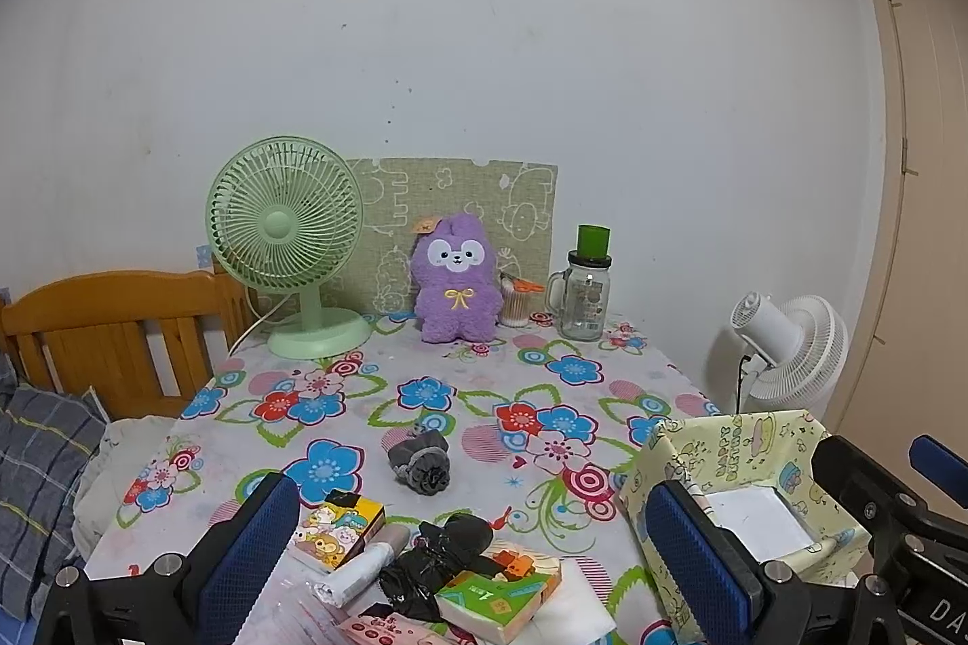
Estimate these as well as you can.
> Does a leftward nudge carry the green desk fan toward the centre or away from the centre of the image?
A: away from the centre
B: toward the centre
A: away from the centre
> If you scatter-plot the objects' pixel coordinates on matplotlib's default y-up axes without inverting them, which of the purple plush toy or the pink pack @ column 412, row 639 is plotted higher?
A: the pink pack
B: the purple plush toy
A: the pink pack
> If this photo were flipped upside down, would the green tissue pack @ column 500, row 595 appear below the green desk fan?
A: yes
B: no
B: no
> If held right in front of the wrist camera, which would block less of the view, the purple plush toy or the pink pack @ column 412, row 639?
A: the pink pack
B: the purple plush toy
A: the pink pack
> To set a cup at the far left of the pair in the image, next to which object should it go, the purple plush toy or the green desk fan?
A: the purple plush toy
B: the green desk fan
B: the green desk fan
